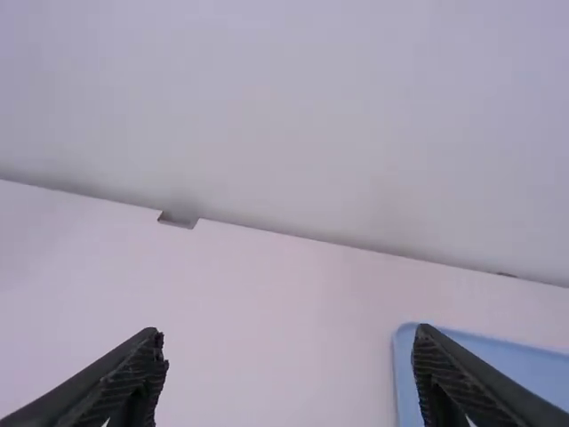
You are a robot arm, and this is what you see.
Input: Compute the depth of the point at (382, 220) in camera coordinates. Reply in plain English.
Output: The point at (382, 220) sits about 0.58 meters away.
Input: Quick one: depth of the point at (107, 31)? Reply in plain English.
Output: Maybe 0.46 meters.
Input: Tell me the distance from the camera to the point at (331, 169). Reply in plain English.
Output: The depth is 0.54 meters.
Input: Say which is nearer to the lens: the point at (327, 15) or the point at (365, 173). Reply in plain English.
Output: The point at (327, 15).
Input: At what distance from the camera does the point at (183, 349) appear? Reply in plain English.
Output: About 0.42 meters.
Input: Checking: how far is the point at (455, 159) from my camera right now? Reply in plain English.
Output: Around 0.49 meters.
